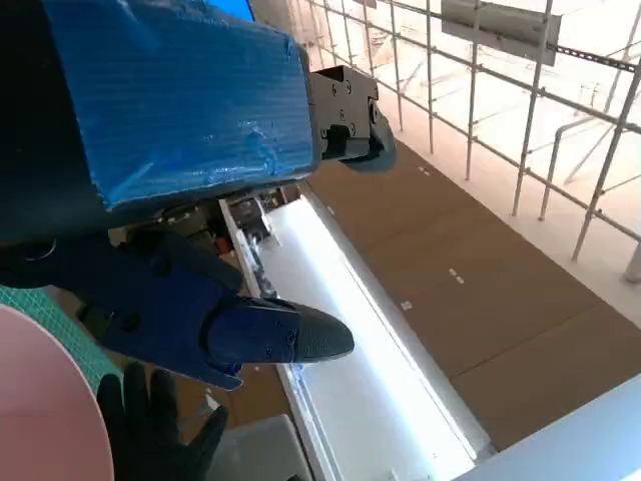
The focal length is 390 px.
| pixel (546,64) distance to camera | 2552 millimeters |
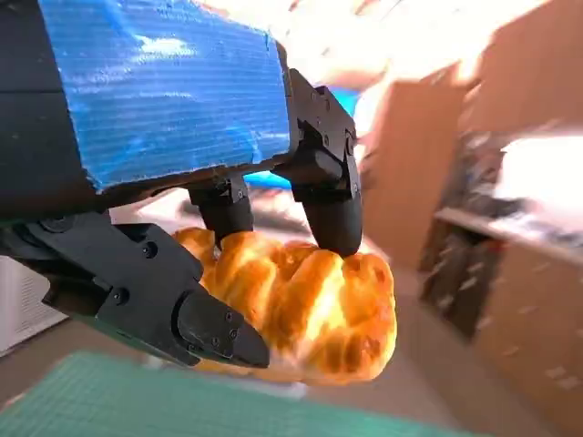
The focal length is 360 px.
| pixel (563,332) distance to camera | 1662 millimeters |
